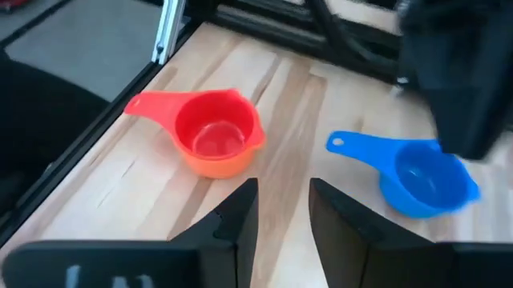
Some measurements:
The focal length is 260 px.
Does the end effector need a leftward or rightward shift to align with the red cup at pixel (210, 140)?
left
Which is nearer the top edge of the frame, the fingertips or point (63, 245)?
the fingertips
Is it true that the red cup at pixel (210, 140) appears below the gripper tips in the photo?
no
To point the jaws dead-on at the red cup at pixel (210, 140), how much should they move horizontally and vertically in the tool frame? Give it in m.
left by 0.066 m, down by 0.039 m
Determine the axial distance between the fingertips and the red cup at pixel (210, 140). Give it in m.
0.175 m
